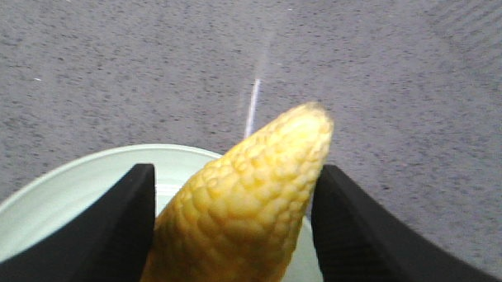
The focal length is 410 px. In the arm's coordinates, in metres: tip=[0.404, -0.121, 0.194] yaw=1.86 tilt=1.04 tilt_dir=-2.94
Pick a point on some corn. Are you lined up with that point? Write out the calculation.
Corn: pixel (225, 235)
Going straight down, the gripper lands at: (238, 195)
Gap right in the image ~ -0.005 m
Gap up in the image ~ -0.014 m
Image right, in the arm's axes = (cos(yaw), sin(yaw)) = (cos(1.86), sin(1.86)) = (-0.285, 0.958)
Image up, in the arm's axes = (-sin(yaw), cos(yaw)) = (-0.958, -0.285)
Move = gap right * image right + gap up * image up = -0.005 * (-0.285, 0.958) + (-0.014) * (-0.958, -0.285) = (0.015, -0.001) m
Target = tip + move = (0.404, -0.121) + (0.015, -0.001) = (0.419, -0.122) m
Distance to move = sqrt(0.015**2 + (-0.001)**2) = 0.015 m
Lined up (within 0.02 m)? 0.015 < 0.02, so yes
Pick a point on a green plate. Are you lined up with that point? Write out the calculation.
Green plate: pixel (57, 196)
Going straight down, the gripper lands at: (238, 195)
Gap right in the image ~ -0.081 m
Gap up in the image ~ 0.045 m
Image right, in the arm's axes = (cos(yaw), sin(yaw)) = (cos(1.86), sin(1.86)) = (-0.285, 0.958)
Image up, in the arm's axes = (-sin(yaw), cos(yaw)) = (-0.958, -0.285)
Move = gap right * image right + gap up * image up = -0.081 * (-0.285, 0.958) + 0.045 * (-0.958, -0.285) = (-0.020, -0.090) m
Target = tip + move = (0.404, -0.121) + (-0.020, -0.090) = (0.384, -0.211) m
Distance to move = sqrt((-0.020)**2 + (-0.090)**2) = 0.092 m
Lined up (within 0.02 m)? 0.092 >= 0.02, so no
